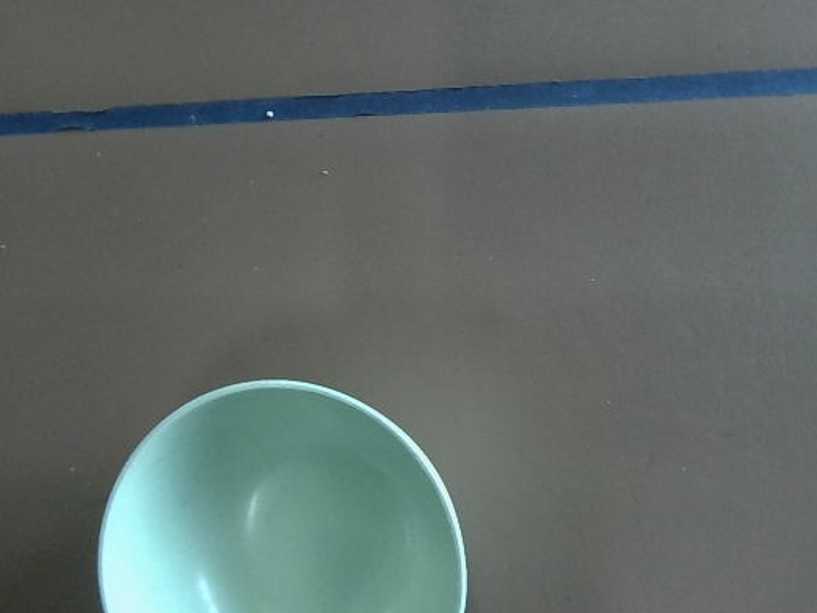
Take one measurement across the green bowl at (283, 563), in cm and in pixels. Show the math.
Actual size: about 13.5 cm
Edge pixels: (99, 566), (464, 566)
Apparent size = 464 - 99 = 365 px
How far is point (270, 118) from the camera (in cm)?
31.1
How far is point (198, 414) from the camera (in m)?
0.266
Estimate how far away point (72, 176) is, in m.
0.323
